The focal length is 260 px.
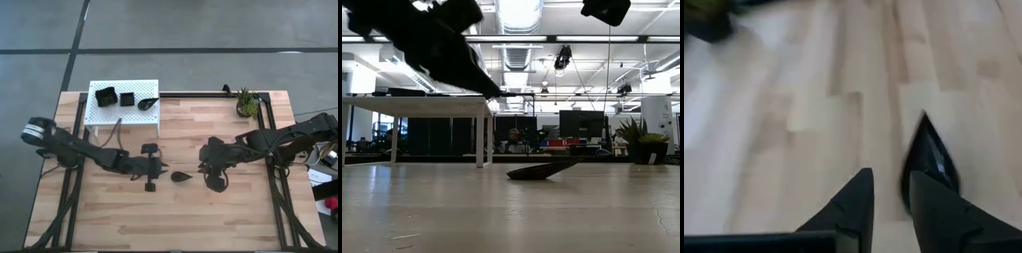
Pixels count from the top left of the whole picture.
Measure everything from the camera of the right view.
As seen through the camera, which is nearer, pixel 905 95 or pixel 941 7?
pixel 905 95

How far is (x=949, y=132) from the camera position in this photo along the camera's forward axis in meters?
0.244

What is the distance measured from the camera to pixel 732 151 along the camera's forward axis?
315 mm

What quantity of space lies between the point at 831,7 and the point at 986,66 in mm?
280

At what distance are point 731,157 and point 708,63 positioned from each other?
224mm

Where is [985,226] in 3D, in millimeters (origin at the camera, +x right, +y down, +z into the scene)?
(32, 24, 60)

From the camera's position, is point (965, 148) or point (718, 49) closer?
point (965, 148)

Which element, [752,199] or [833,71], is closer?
[752,199]

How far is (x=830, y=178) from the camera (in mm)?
253

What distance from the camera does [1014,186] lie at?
0.198m

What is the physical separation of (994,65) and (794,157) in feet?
0.776

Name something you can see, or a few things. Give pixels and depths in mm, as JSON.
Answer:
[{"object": "plate", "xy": [931, 161], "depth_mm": 207}]

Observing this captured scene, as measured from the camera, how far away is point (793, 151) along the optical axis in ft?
0.943

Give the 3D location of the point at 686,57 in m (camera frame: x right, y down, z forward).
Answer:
(-0.295, -0.123, 0.487)

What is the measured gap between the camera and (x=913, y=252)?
0.633ft

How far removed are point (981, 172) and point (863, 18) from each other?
0.290 metres

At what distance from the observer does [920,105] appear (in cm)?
27.2

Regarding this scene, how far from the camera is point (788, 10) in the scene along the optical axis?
0.482 metres
